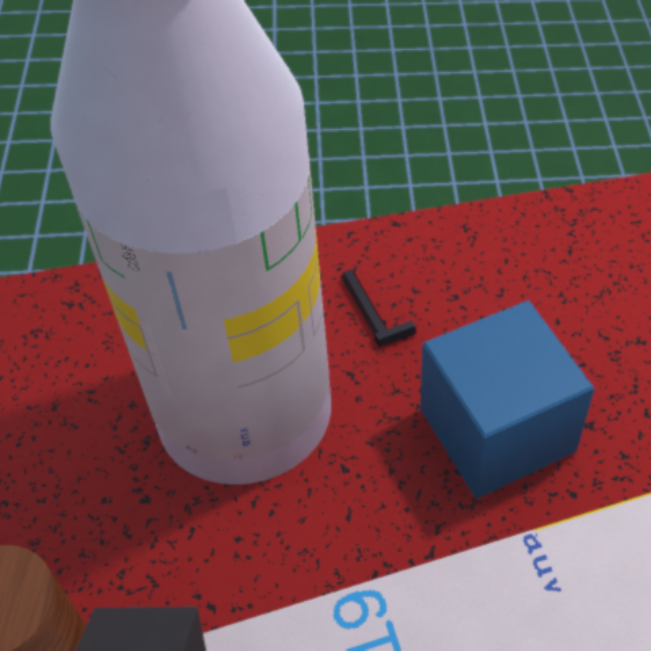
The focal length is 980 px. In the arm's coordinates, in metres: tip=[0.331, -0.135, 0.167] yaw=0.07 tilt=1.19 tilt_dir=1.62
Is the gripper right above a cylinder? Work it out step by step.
Cylinder: pixel (2, 605)
Spot straight below the gripper: below the picture
Error right in the picture ≈ -0.106 m
Error up in the picture ≈ 0.046 m
Picture right, in the arm's axes = (cos(yaw), sin(yaw)) = (cos(0.07), sin(0.07)) = (0.998, 0.070)
Picture up, in the arm's axes = (-sin(yaw), cos(yaw)) = (-0.070, 0.998)
Move = error right × picture right + error up × picture up = -0.106 × (0.998, 0.070) + 0.046 × (-0.070, 0.998) = (-0.109, 0.038) m
New position = tip + move = (0.331, -0.135) + (-0.109, 0.038) = (0.222, -0.097) m
Distance to move = √((-0.109)² + 0.038²) = 0.115 m
Lined up (within 0.02 m)? 0.115 ≥ 0.02, so no
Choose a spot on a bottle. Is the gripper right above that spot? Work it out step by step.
Bottle: pixel (201, 225)
Spot straight below the gripper: below the picture
Error right in the picture ≈ -0.063 m
Error up in the picture ≈ 0.106 m
Picture right, in the arm's axes = (cos(yaw), sin(yaw)) = (cos(0.07), sin(0.07)) = (0.998, 0.070)
Picture up, in the arm's axes = (-sin(yaw), cos(yaw)) = (-0.070, 0.998)
Move = error right × picture right + error up × picture up = -0.063 × (0.998, 0.070) + 0.106 × (-0.070, 0.998) = (-0.070, 0.101) m
New position = tip + move = (0.331, -0.135) + (-0.070, 0.101) = (0.261, -0.034) m
Distance to move = √((-0.070)² + 0.101²) = 0.123 m
Lined up (within 0.02 m)? 0.123 ≥ 0.02, so no
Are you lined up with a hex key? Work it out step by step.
Hex key: pixel (373, 315)
Spot straight below the gripper: below the picture
Error right in the picture ≈ -0.031 m
Error up in the picture ≈ 0.168 m
Picture right, in the arm's axes = (cos(yaw), sin(yaw)) = (cos(0.07), sin(0.07)) = (0.998, 0.070)
Picture up, in the arm's axes = (-sin(yaw), cos(yaw)) = (-0.070, 0.998)
Move = error right × picture right + error up × picture up = -0.031 × (0.998, 0.070) + 0.168 × (-0.070, 0.998) = (-0.043, 0.165) m
New position = tip + move = (0.331, -0.135) + (-0.043, 0.165) = (0.288, 0.030) m
Distance to move = √((-0.043)² + 0.165²) = 0.171 m
Lined up (within 0.02 m)? 0.171 ≥ 0.02, so no
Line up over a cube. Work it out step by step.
Cube: pixel (503, 398)
Spot straight below the gripper: below the picture
Error right in the picture ≈ 0.008 m
Error up in the picture ≈ 0.114 m
Picture right, in the arm's axes = (cos(yaw), sin(yaw)) = (cos(0.07), sin(0.07)) = (0.998, 0.070)
Picture up, in the arm's axes = (-sin(yaw), cos(yaw)) = (-0.070, 0.998)
Move = error right × picture right + error up × picture up = 0.008 × (0.998, 0.070) + 0.114 × (-0.070, 0.998) = (0.000, 0.114) m
New position = tip + move = (0.331, -0.135) + (0.000, 0.114) = (0.331, -0.021) m
Distance to move = √(0.000² + 0.114²) = 0.114 m
Already lined up (within 0.02 m)? 0.114 ≥ 0.02, so no
